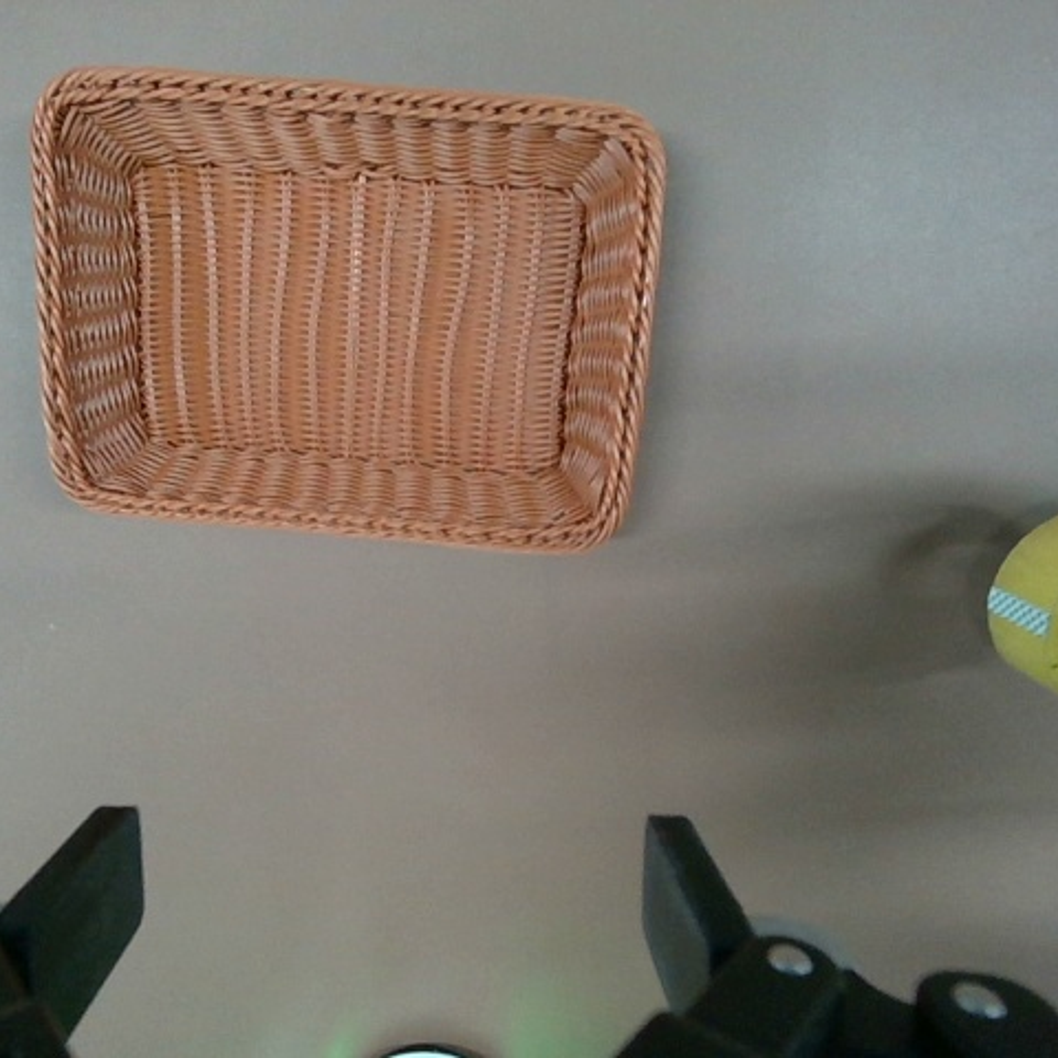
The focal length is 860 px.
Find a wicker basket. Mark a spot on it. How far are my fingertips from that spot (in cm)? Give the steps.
Where the fingertips would meet: at (394, 861), depth ≈ 16.4 cm
Wicker basket: at (340, 307), depth ≈ 53.3 cm
Ahead = object depth - fingertip depth = 53.3 - 16.4 = 36.9 cm
Right of the fingertips ≈ -5.7 cm
Down from the fingertips ≈ -20.6 cm
Straight-line distance = sqrt(ahead^2 + right^2 + down^2) = sqrt(36.9^2 + (-5.7)^2 + (-20.6)^2) = 42.6 cm
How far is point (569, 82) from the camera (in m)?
0.49
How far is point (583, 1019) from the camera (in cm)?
66.2
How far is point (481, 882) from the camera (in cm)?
63.4
